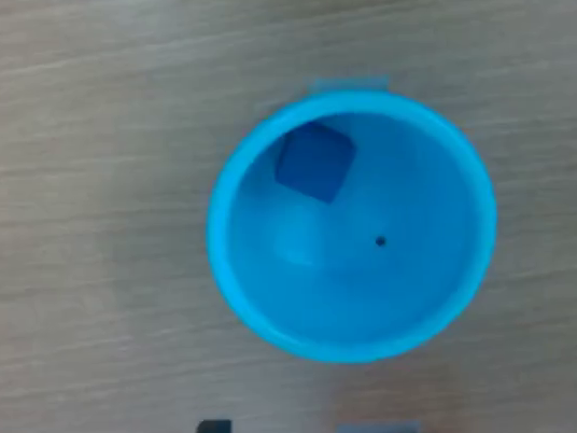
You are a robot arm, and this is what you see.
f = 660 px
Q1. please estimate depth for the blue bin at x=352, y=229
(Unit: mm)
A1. 302 mm

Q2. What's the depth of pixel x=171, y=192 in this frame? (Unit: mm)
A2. 298 mm

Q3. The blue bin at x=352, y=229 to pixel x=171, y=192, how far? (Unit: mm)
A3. 84 mm

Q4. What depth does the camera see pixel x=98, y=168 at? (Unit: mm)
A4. 294 mm

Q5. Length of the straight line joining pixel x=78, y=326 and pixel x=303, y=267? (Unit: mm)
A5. 114 mm

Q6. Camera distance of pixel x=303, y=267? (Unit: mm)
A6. 302 mm

